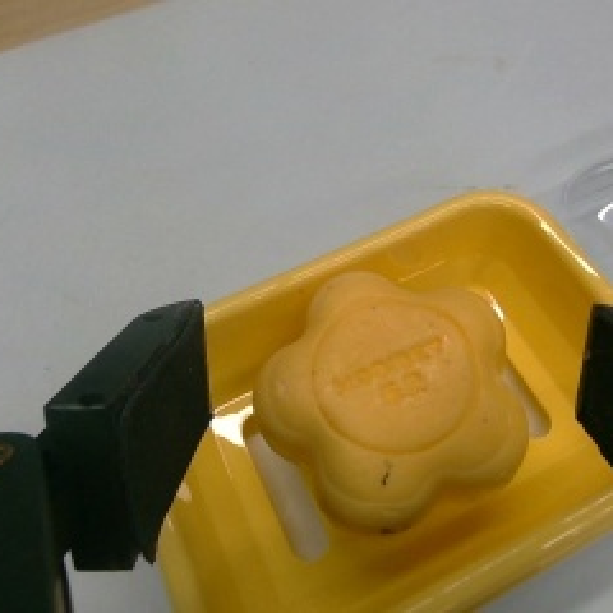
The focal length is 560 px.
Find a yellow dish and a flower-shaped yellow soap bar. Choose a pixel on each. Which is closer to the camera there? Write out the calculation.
Yellow dish: pixel (484, 243), depth ≈ 16.8 cm
Flower-shaped yellow soap bar: pixel (386, 399), depth ≈ 12.2 cm
Compare the depths: 12.2 < 16.8
Answer: flower-shaped yellow soap bar
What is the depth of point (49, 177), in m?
0.221
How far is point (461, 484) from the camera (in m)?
0.119
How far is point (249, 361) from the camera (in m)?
0.158
